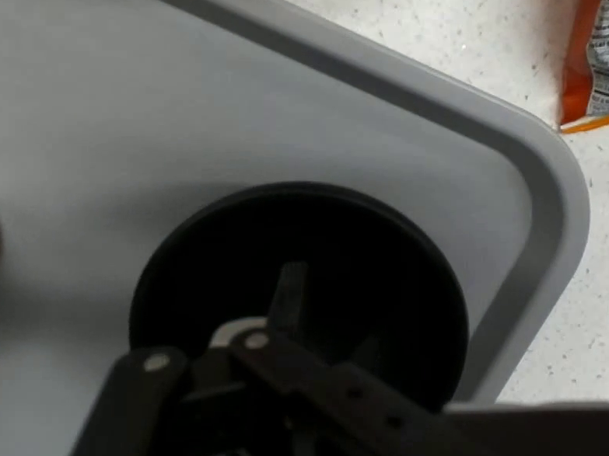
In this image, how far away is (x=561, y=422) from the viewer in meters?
0.087

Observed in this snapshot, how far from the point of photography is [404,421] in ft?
0.269

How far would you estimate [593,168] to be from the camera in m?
0.241

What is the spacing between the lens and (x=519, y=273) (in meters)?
0.254

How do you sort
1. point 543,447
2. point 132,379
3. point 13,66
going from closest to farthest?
1. point 543,447
2. point 132,379
3. point 13,66

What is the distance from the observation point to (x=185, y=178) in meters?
0.253

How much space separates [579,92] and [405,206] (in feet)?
0.282

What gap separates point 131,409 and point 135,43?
0.177 metres

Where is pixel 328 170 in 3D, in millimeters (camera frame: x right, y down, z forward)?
(11, -25, 247)

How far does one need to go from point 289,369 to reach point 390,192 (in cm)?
16.0

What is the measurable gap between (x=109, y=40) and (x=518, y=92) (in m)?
0.169

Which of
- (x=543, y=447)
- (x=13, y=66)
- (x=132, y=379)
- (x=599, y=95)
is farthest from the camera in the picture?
(x=13, y=66)

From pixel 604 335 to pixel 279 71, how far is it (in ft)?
0.658

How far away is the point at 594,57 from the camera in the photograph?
202 millimetres

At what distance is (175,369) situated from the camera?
107 millimetres

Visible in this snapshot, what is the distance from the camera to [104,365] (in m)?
0.289

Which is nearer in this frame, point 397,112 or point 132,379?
point 132,379

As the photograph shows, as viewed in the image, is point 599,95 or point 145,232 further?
point 145,232

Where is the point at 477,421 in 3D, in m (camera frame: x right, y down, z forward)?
(0.028, 0.031, 0.089)

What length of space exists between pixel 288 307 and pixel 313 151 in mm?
123

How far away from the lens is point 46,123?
0.248 meters

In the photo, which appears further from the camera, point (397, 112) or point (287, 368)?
point (397, 112)

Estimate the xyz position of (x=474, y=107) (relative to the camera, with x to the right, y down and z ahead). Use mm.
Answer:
(68, -48, 220)
